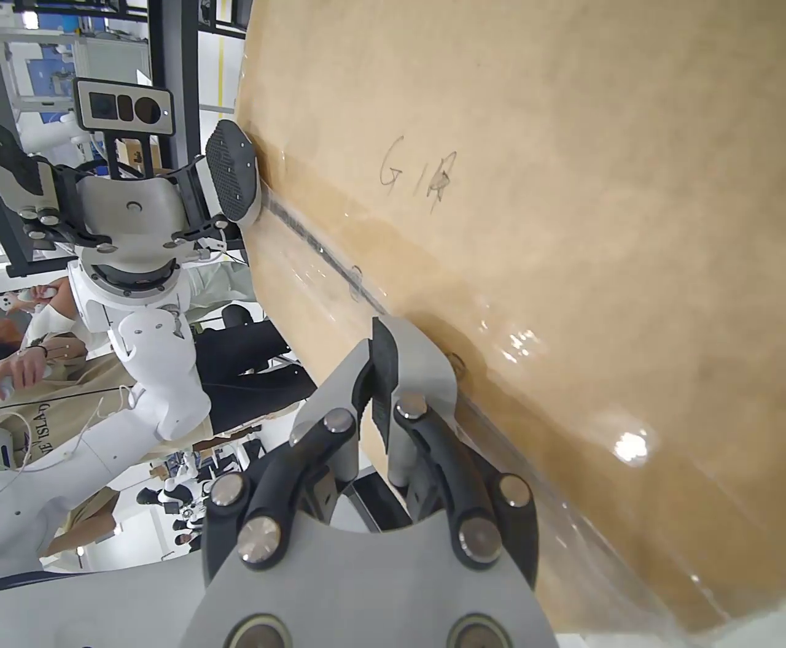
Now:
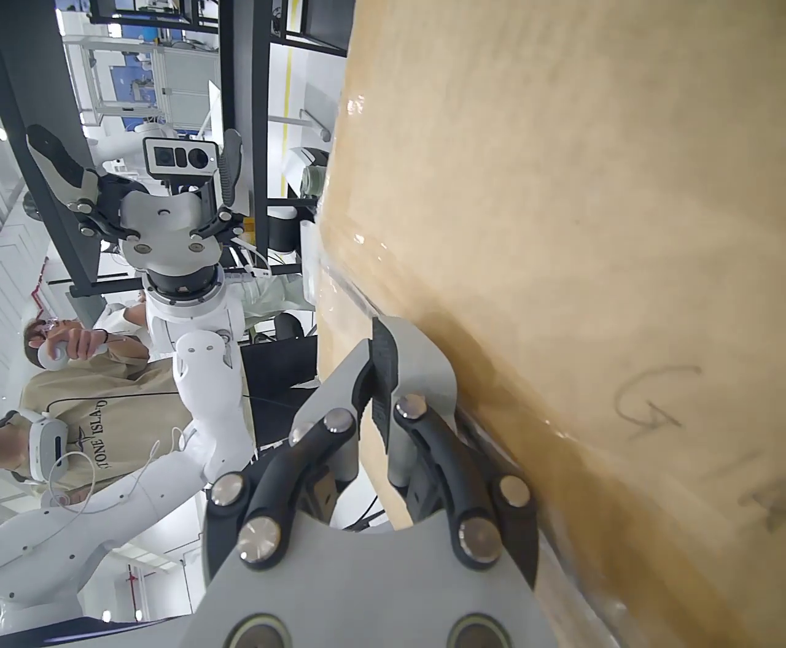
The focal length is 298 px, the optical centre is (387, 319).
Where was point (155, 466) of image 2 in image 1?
[104, 424]
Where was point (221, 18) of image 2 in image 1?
[150, 7]
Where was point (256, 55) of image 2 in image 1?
[185, 41]
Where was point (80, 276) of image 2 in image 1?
[15, 257]
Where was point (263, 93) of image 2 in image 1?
[192, 74]
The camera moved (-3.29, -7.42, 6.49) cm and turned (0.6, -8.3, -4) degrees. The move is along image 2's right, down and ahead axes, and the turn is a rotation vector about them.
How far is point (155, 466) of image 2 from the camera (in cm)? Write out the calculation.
In image 1: (104, 424)
Lens distortion: too large to triangulate
Depth by eye ≈ 42.7 cm
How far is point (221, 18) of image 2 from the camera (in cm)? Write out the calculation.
In image 1: (150, 7)
Lens distortion: too large to triangulate
Depth by eye ≈ 55.8 cm
